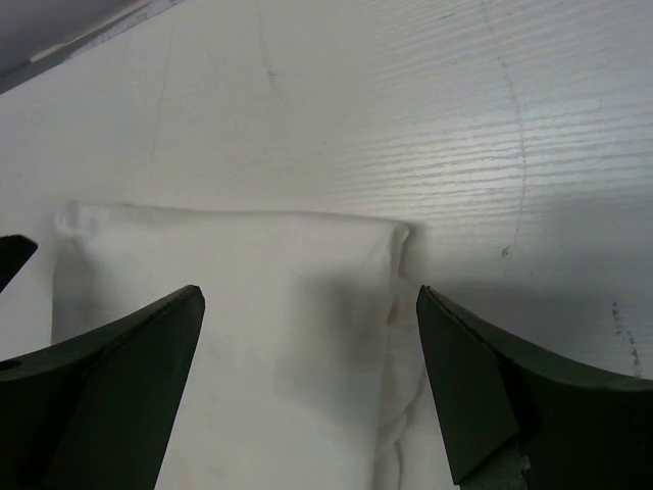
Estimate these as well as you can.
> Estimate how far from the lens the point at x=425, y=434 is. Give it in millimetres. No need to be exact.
about 213 mm
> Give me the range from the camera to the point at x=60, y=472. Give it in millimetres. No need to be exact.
about 73 mm
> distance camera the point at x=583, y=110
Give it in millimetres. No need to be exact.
about 163 mm
